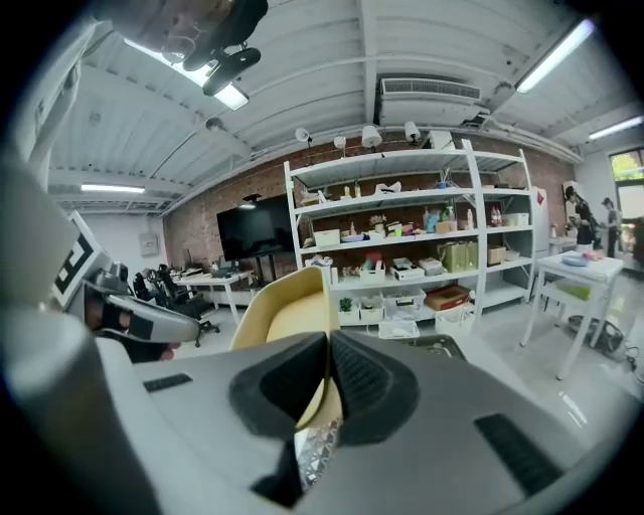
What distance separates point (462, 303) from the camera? 1.34 m
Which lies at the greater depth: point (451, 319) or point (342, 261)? Point (342, 261)
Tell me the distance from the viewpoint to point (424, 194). 1.23 m
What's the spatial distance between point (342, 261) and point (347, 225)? 0.50 m
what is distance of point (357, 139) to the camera 1.86 m
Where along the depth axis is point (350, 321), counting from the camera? 1.53 m
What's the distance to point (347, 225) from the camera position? 2.03 m
